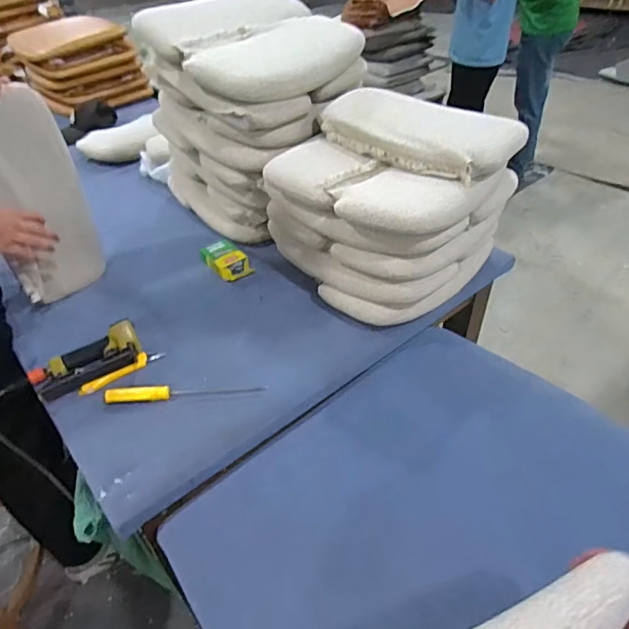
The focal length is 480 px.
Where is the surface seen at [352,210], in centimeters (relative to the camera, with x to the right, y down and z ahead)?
(6.9, -18.8, 88.2)

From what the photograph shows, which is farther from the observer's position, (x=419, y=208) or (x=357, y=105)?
(x=357, y=105)

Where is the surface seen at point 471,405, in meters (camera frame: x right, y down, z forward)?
(0.295, 0.172, 0.903)

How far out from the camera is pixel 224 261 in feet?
3.94

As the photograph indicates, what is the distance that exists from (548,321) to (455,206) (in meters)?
1.38

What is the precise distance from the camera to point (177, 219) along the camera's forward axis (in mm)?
1424

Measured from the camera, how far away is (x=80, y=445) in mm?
836

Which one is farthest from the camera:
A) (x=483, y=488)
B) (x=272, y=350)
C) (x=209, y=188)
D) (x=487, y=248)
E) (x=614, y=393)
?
(x=614, y=393)

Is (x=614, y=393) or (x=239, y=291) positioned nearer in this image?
(x=239, y=291)

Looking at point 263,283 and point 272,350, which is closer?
point 272,350

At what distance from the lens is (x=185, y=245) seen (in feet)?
4.39

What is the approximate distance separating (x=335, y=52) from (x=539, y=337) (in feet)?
4.79

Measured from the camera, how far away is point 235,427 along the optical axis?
0.88 metres

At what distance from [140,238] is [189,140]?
0.31 m

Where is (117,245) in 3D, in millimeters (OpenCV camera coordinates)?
(-552, -193, 1365)

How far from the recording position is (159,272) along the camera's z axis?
127.0cm

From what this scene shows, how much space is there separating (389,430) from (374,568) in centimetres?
23.3

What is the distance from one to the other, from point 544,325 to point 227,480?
5.533 ft

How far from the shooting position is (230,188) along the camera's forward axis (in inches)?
49.02

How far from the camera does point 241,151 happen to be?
1158mm

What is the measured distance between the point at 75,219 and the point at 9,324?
0.925 ft

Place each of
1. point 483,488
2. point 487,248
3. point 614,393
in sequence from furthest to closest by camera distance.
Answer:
point 614,393
point 487,248
point 483,488

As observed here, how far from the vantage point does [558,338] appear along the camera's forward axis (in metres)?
2.04
